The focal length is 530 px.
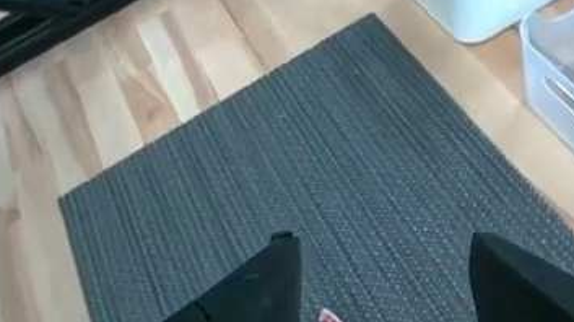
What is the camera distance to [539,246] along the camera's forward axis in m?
0.36

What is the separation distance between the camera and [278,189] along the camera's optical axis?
458 millimetres

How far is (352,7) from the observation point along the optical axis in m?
0.54

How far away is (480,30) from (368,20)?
0.390 ft

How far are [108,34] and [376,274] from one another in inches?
17.05

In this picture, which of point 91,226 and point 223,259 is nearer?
point 223,259

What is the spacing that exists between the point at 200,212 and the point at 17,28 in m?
0.37

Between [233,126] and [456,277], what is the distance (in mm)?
251

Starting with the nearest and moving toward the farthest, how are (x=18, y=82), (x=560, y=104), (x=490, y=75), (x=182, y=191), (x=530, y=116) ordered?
(x=560, y=104) → (x=530, y=116) → (x=490, y=75) → (x=182, y=191) → (x=18, y=82)

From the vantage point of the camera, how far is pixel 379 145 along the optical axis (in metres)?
0.45

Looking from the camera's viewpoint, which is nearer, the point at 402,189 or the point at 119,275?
the point at 402,189

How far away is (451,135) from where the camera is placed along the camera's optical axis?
432 mm

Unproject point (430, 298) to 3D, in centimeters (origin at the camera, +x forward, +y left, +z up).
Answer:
(37.1, -10.4, -9.9)

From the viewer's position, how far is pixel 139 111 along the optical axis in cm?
56.0

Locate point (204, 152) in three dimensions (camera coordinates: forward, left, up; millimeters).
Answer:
(506, 75, 8)

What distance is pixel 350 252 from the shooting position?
408 millimetres

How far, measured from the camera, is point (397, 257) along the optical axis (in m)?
0.39

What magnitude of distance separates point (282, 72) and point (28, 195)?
276 mm

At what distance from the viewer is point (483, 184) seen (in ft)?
1.32

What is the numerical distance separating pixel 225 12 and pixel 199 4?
0.134 feet

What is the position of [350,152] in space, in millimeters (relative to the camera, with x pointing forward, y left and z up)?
(455, -56, 8)

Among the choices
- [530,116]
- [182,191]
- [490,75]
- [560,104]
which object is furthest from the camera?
[182,191]

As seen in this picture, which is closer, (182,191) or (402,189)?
(402,189)
